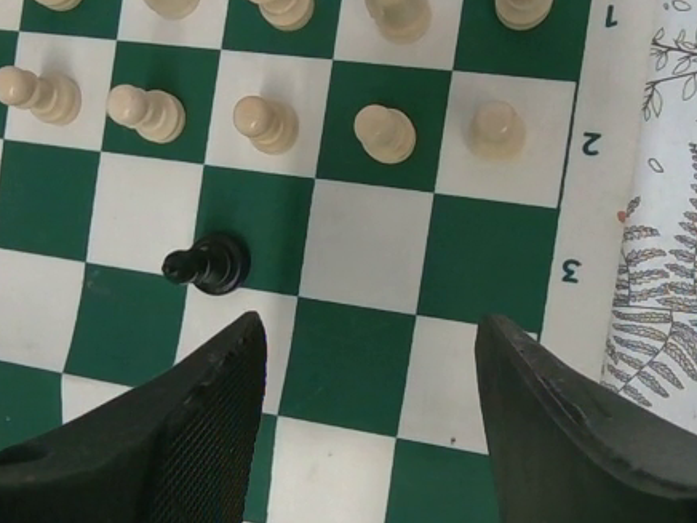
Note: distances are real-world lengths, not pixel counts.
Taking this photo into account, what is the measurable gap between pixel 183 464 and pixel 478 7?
0.541 feet

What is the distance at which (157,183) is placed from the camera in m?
0.226

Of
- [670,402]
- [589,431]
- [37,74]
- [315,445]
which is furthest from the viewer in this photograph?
[37,74]

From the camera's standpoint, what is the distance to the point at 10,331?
0.238 m

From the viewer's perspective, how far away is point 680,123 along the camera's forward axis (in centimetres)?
19.3

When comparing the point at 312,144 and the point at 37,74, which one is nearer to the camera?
the point at 312,144

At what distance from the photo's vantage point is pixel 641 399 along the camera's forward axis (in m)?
0.196

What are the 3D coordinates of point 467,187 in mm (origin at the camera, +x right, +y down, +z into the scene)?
(36, -22, 204)

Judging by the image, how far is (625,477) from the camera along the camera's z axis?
0.206 feet

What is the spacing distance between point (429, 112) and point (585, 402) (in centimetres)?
13.0

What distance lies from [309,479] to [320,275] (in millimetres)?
63

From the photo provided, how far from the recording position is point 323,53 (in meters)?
0.213

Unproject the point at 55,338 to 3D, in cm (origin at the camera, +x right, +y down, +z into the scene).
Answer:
(-9.7, 2.5, 23.4)

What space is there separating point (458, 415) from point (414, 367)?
19mm

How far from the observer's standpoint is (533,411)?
9.6 cm

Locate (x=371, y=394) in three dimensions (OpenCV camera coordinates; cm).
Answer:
(0.7, 4.0, 21.1)

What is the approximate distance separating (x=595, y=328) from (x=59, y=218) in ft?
0.573

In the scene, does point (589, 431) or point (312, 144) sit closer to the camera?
point (589, 431)

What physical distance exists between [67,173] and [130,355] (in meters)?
0.064

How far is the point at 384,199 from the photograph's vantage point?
210 millimetres

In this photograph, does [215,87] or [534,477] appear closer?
[534,477]

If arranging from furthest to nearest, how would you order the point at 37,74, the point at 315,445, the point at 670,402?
1. the point at 37,74
2. the point at 315,445
3. the point at 670,402

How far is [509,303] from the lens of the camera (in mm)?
202
